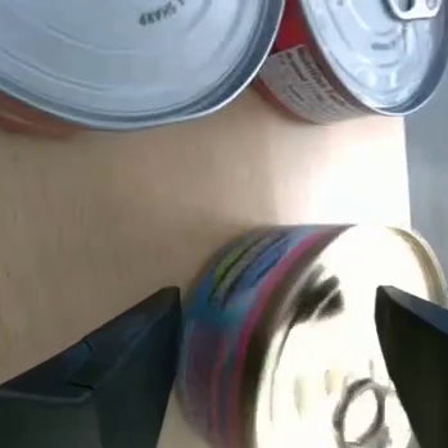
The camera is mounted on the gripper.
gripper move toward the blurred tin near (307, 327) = right 0.004 m, then down 0.001 m, then back 0.010 m
